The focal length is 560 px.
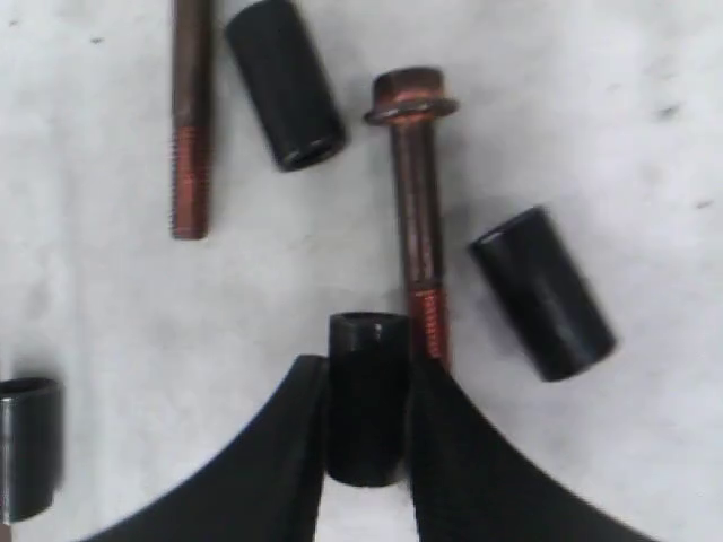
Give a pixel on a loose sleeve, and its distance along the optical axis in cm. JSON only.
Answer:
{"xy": [542, 294], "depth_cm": 11.8}

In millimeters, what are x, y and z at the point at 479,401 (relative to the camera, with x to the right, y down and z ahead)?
(29, 38, 137)

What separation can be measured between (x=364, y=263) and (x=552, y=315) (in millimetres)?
46

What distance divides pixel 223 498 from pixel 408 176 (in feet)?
0.263

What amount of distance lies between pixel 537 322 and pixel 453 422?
39mm

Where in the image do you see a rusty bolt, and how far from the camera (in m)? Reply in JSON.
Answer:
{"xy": [417, 216], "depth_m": 0.128}

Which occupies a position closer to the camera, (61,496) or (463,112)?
(463,112)

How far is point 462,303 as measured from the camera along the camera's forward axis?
0.135m

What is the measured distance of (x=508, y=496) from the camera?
68mm

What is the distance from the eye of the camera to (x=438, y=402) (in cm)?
9.4

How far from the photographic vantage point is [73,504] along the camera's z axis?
0.160 meters

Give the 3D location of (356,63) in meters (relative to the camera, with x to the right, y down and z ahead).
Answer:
(-0.002, -0.045, 0.136)

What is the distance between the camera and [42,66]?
0.152 meters

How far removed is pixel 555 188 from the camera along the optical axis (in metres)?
0.129

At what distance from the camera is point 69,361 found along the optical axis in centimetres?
15.7

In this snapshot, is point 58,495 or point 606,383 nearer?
point 606,383

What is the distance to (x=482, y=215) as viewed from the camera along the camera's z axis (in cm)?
13.3

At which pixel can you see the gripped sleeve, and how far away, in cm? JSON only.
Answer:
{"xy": [367, 395], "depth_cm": 11.2}

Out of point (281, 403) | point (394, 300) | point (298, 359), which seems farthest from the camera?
point (394, 300)

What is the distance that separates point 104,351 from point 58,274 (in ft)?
0.082
